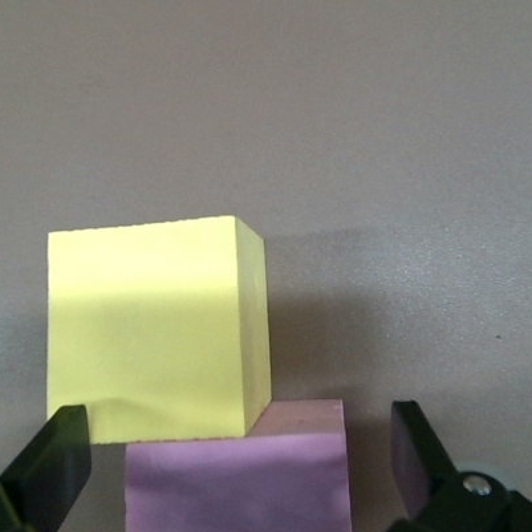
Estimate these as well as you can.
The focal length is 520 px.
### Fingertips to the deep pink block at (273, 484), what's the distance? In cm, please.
2.9 centimetres

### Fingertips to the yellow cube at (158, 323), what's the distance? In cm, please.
4.1 centimetres

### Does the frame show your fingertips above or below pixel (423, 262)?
below

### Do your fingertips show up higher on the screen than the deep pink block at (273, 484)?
yes

